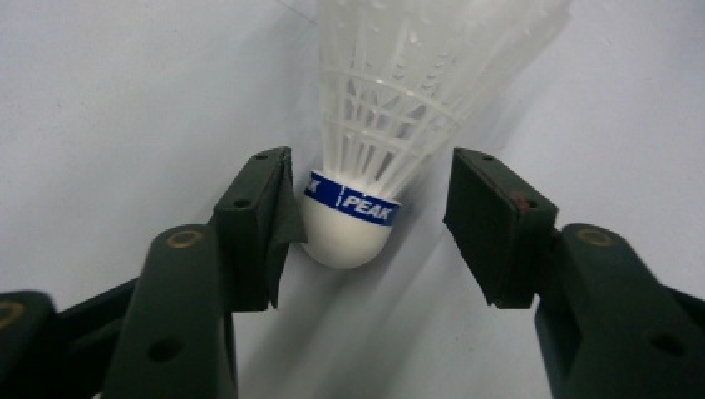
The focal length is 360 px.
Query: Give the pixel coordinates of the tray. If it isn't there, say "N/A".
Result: N/A
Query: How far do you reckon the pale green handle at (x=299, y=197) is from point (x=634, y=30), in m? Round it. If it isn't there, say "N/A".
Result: N/A
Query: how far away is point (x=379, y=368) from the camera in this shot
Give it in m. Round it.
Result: The camera depth at point (x=379, y=368) is 0.11 m.
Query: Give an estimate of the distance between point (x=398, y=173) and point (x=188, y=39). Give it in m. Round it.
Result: The distance separating point (x=398, y=173) and point (x=188, y=39) is roughly 0.08 m.
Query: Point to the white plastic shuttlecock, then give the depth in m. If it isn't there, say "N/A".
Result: (x=374, y=92), 0.08 m
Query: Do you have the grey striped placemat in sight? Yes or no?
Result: No.
